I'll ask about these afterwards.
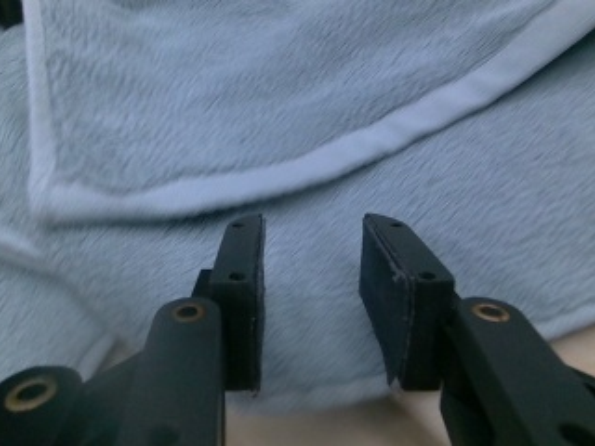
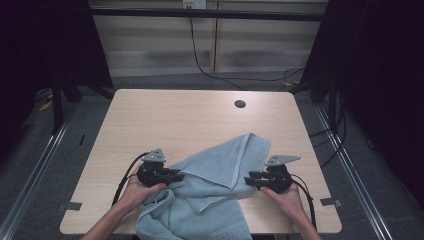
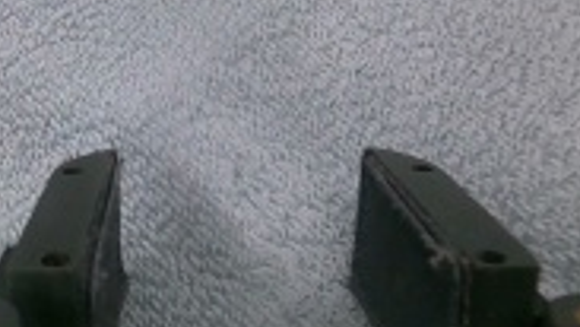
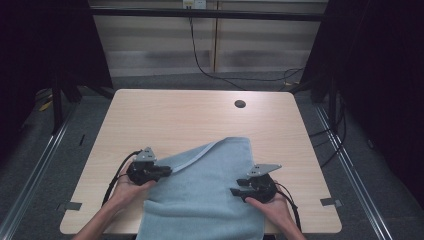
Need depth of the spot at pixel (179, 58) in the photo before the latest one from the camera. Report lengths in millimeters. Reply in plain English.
By my estimate, the spot at pixel (179, 58) in the photo before the latest one is 163 millimetres from the camera.
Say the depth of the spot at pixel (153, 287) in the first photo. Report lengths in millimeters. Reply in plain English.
Seen from the camera, the spot at pixel (153, 287) in the first photo lies at a depth of 120 millimetres.
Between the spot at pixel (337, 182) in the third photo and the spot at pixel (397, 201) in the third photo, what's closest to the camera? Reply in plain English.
The spot at pixel (337, 182) in the third photo and the spot at pixel (397, 201) in the third photo differ in depth, and the closer of them is the spot at pixel (397, 201) in the third photo.
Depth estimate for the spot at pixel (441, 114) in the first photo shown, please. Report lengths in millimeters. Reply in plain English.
The spot at pixel (441, 114) in the first photo shown has a depth from the camera of 145 millimetres.
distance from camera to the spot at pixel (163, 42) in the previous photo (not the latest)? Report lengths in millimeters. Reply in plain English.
The distance from the camera to the spot at pixel (163, 42) in the previous photo (not the latest) is 165 millimetres.
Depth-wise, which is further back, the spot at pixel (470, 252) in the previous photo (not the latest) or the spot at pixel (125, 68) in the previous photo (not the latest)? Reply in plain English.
Of the spot at pixel (470, 252) in the previous photo (not the latest) and the spot at pixel (125, 68) in the previous photo (not the latest), the more remote from the camera is the spot at pixel (125, 68) in the previous photo (not the latest).
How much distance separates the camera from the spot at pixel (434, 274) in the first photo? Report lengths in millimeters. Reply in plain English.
The estimated depth of the spot at pixel (434, 274) in the first photo from the camera is 75 millimetres.
